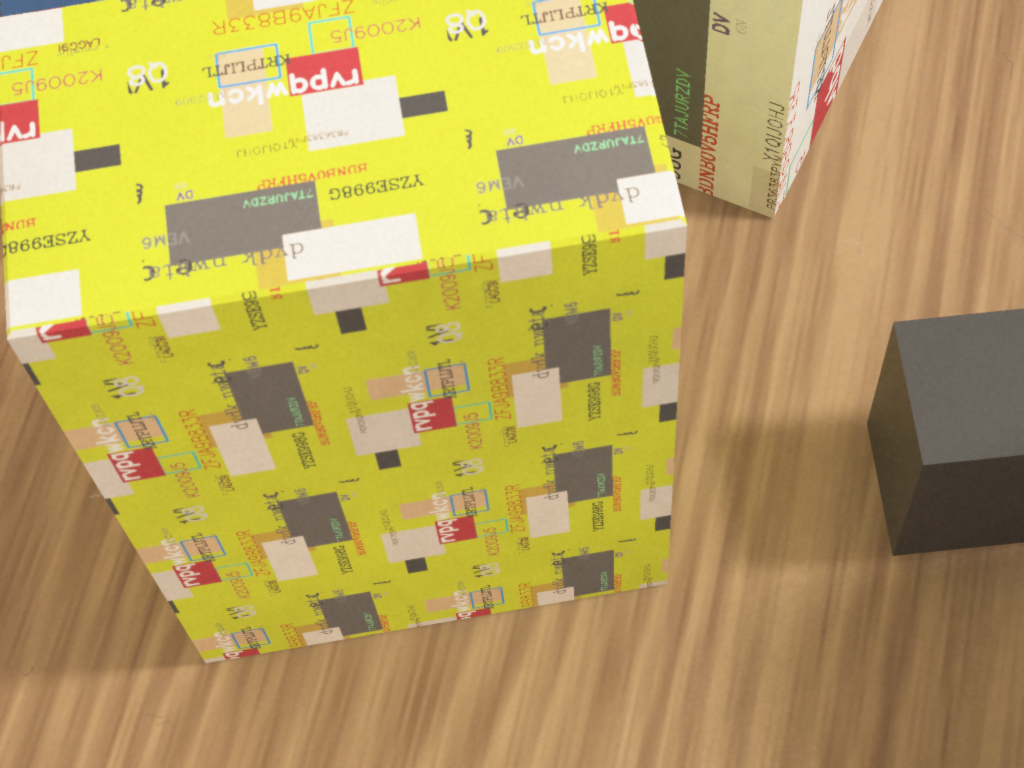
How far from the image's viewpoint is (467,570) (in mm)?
382

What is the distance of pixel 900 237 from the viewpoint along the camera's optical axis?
44.4cm

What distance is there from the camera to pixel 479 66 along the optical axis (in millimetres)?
291

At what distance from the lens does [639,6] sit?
1.316 feet

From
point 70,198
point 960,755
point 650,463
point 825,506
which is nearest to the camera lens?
point 70,198

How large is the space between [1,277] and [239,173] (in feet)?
0.613

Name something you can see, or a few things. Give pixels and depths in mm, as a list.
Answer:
- box (351, 300): 280 mm

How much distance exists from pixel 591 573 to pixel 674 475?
0.037 m

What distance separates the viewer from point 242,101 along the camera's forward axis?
0.290 m

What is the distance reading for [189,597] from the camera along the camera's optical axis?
0.371m

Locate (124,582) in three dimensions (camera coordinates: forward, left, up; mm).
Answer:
(415, 85, -44)

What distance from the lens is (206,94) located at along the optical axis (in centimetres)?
29.1

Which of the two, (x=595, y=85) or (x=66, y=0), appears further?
(x=66, y=0)

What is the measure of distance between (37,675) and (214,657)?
0.039m

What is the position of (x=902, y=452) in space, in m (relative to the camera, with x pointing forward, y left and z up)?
(0.385, -0.080, -0.014)

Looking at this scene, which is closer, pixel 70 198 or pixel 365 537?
pixel 70 198

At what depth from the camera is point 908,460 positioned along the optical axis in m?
0.380

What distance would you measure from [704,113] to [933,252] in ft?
0.215
